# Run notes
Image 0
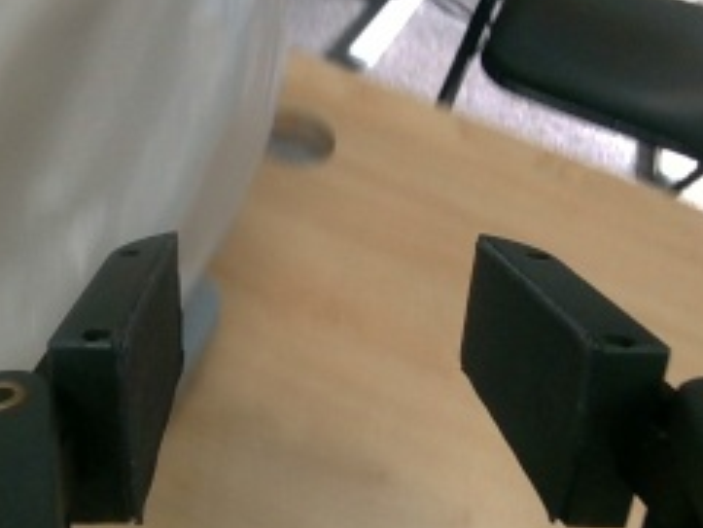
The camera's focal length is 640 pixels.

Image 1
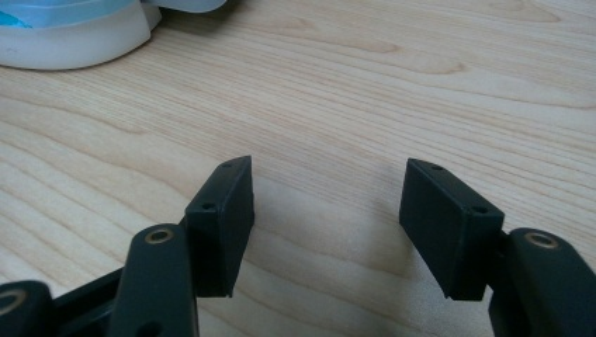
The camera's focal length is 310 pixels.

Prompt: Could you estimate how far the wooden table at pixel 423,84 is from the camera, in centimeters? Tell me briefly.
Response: 14.2cm from the camera.

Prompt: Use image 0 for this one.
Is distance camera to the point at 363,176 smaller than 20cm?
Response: No.

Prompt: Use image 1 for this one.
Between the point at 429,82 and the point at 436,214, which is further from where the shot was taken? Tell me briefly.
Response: It would be the point at 429,82.

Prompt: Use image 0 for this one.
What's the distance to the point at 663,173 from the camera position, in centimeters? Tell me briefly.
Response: Somewhere near 142.6cm.

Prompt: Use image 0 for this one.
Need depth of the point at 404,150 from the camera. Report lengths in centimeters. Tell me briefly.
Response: Estimated at 36.9cm.

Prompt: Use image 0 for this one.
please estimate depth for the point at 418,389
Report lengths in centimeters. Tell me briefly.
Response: Around 26.6cm.

